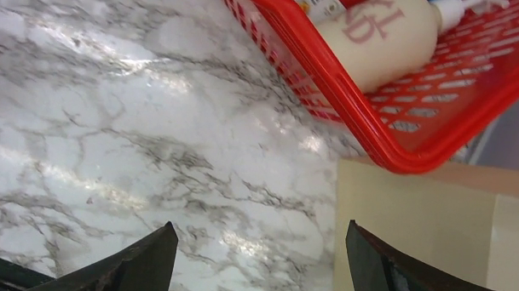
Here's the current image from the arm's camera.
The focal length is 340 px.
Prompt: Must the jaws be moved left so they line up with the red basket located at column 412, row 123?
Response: No.

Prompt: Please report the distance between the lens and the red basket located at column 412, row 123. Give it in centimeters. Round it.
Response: 23 centimetres.

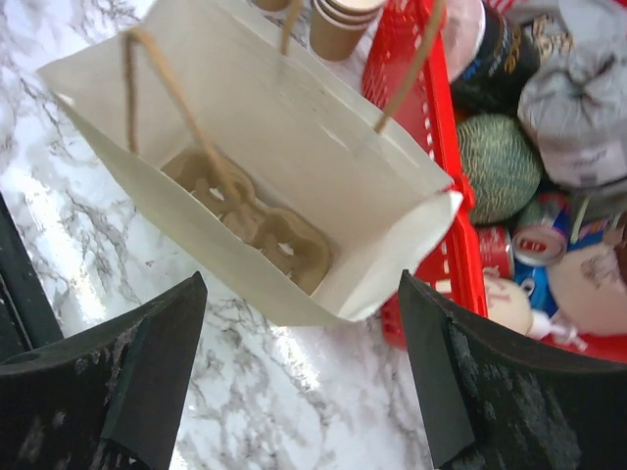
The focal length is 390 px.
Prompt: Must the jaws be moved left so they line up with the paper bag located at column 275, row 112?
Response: Yes.

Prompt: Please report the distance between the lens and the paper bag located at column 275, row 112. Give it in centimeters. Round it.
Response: 31 centimetres.

